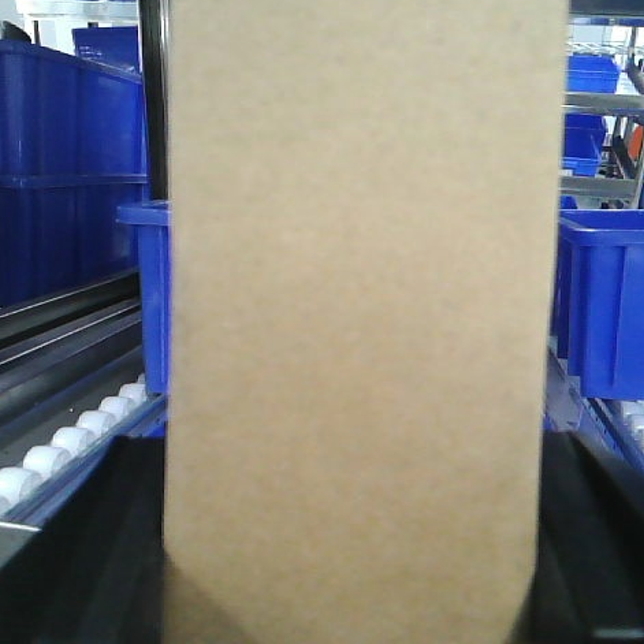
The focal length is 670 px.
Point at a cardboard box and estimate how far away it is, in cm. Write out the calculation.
Position in the image: (354, 261)
Edge pixels: (172, 314), (548, 316)
Size in pixels = sqrt((548 - 172)**2 + (316 - 314)**2) = 376 px
Real size ~ 4.6 cm
Depth = focal length * real size / size in pixels = 670 * 4.6 / 376 = 8.2 cm
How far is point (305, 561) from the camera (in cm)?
8.5
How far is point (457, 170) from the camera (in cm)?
7.7
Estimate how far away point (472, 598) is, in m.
0.087
